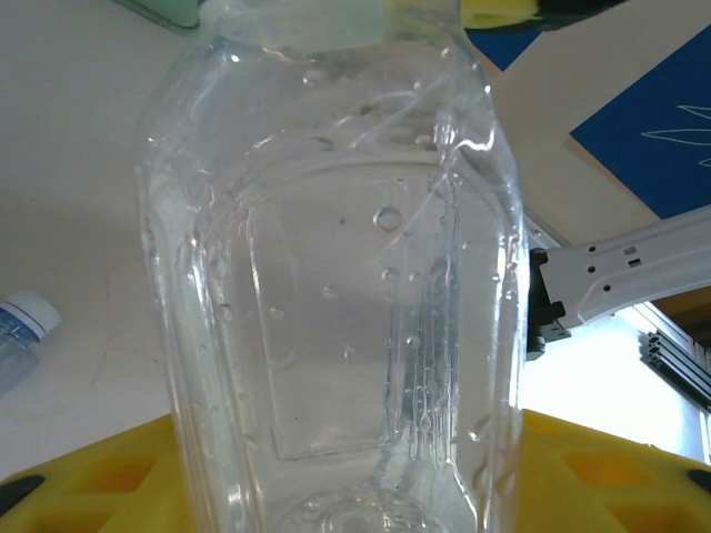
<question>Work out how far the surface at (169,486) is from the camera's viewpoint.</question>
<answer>62mm</answer>
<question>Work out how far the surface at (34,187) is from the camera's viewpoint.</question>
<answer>344mm</answer>
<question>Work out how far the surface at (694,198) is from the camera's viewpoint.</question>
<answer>586mm</answer>
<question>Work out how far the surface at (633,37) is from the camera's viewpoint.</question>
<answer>488mm</answer>
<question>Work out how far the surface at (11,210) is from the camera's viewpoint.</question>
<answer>328mm</answer>
